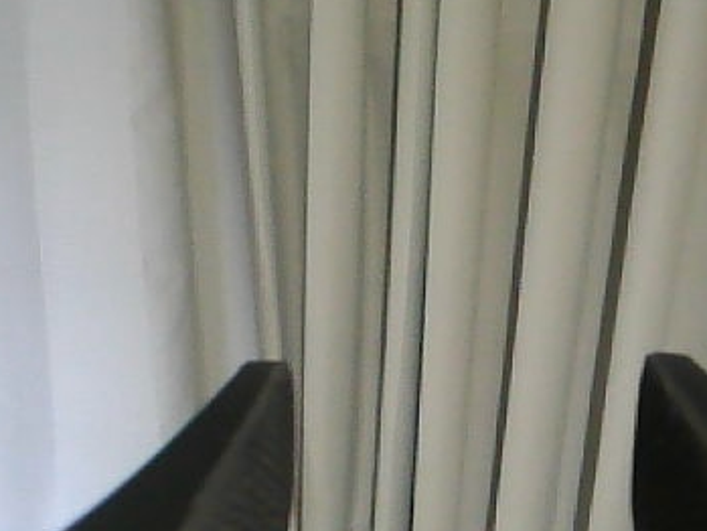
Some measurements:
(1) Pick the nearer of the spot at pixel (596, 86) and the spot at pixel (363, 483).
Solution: The spot at pixel (596, 86) is the nearer one.
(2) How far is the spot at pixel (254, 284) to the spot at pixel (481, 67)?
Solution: That's roughly 36.8 cm.
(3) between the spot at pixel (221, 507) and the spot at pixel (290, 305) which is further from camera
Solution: The spot at pixel (290, 305) sits farther back.
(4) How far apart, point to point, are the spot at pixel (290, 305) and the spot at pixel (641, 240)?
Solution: ~40.5 cm
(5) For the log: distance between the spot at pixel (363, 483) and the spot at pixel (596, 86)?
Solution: Somewhere around 61.3 cm.
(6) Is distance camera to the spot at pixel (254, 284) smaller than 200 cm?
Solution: yes
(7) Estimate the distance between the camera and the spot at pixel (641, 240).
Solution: It's roughly 103.7 cm from the lens.
